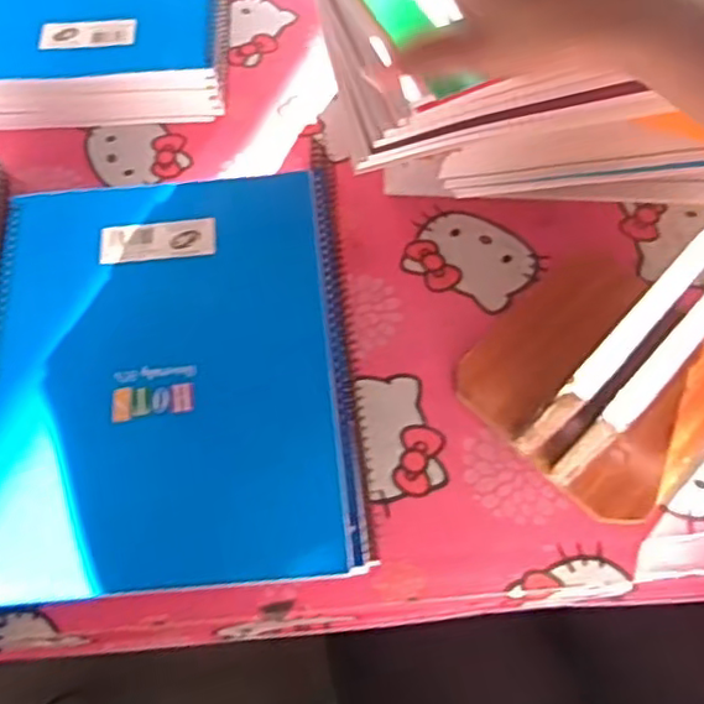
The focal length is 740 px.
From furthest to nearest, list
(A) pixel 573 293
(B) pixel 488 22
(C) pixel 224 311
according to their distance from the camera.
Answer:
1. (A) pixel 573 293
2. (C) pixel 224 311
3. (B) pixel 488 22

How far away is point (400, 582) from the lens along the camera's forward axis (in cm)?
44.0

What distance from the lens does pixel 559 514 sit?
18.04 inches

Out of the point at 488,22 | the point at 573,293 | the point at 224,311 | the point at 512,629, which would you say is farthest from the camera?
the point at 512,629

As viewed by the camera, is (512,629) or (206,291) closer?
(206,291)

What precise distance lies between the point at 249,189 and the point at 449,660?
0.369 metres

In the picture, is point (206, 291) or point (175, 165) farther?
point (175, 165)

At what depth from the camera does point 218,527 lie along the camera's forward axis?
0.392m

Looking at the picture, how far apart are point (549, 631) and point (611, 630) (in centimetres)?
4.4

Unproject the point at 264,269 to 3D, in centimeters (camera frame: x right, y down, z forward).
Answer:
(-5.5, -5.3, 45.2)

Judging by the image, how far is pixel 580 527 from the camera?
17.91 inches

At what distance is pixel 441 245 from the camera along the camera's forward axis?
52.5cm

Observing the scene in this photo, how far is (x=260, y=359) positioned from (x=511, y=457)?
0.165 meters

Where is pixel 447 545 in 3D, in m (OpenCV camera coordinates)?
(0.053, 0.108, 0.449)

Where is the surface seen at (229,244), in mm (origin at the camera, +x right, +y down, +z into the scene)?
(-79, -70, 458)

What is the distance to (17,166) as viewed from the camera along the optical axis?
1.770 ft

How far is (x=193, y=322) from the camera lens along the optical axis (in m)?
0.439

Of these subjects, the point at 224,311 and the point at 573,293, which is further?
the point at 573,293

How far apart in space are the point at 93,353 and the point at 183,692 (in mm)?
797

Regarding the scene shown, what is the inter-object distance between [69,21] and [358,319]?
0.324 meters

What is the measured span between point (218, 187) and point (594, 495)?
0.299 meters

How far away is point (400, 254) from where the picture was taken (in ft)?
1.715

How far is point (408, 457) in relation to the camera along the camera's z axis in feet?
1.534
